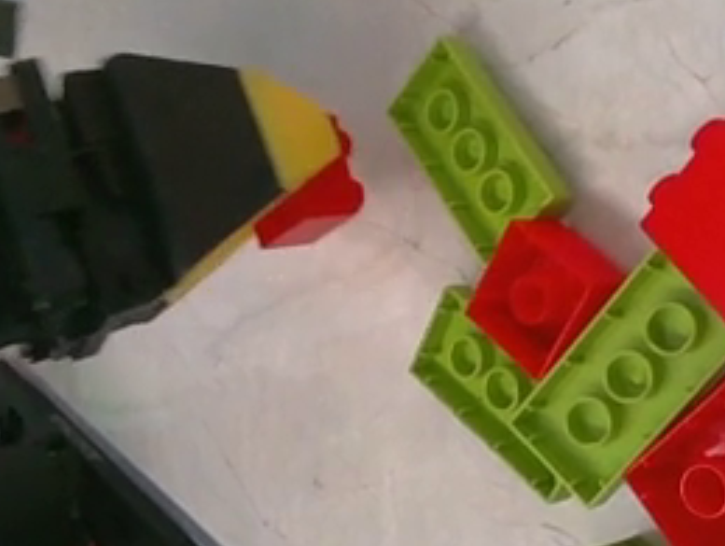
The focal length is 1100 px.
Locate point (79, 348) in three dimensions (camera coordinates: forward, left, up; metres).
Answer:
(0.307, 0.079, -0.021)

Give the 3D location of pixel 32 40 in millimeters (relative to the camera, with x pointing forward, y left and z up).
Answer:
(546, 163, 114)

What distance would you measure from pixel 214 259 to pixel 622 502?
128 millimetres

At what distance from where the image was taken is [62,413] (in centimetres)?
53.7

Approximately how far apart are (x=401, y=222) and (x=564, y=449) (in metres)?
0.10

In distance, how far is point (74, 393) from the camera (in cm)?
52.7

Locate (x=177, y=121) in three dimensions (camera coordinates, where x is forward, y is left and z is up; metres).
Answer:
(0.287, 0.048, 0.039)

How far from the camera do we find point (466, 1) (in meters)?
0.34

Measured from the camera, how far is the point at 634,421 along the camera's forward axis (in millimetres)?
275

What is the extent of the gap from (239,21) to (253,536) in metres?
0.20

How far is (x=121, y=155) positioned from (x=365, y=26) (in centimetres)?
11.5

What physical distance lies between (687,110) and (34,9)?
36.6 cm

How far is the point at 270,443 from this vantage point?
1.353 ft

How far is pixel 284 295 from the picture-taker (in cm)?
40.3

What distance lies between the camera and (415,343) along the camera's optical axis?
1.161 ft

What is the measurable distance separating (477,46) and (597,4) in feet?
0.14

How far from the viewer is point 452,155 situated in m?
0.32

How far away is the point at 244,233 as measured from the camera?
0.29m
